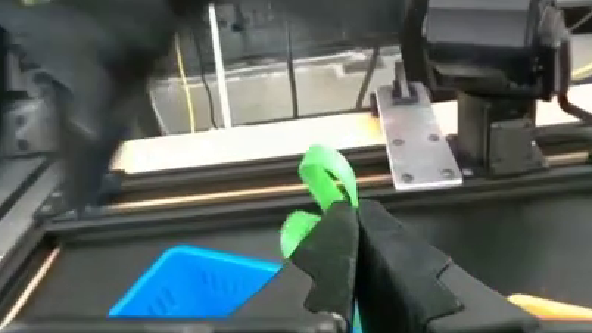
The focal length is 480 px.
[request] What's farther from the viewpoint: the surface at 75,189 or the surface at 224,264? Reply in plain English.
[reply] Of the surface at 75,189 and the surface at 224,264, the one farther from the camera is the surface at 224,264.
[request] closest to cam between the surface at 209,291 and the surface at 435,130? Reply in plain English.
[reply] Between the surface at 209,291 and the surface at 435,130, the one that comes first in depth is the surface at 209,291.
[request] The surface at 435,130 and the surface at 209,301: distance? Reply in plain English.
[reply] The direct distance between the surface at 435,130 and the surface at 209,301 works out to 0.244 m.
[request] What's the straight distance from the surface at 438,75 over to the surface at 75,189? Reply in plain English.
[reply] From the surface at 438,75 to the surface at 75,189 it is 0.281 m.
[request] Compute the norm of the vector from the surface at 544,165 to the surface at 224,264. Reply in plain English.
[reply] Measured point to point, the surface at 544,165 and the surface at 224,264 are 0.246 m apart.
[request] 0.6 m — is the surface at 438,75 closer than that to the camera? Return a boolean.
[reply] true
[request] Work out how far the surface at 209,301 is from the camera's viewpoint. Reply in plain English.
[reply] From the lens, the surface at 209,301 is about 0.281 m away.
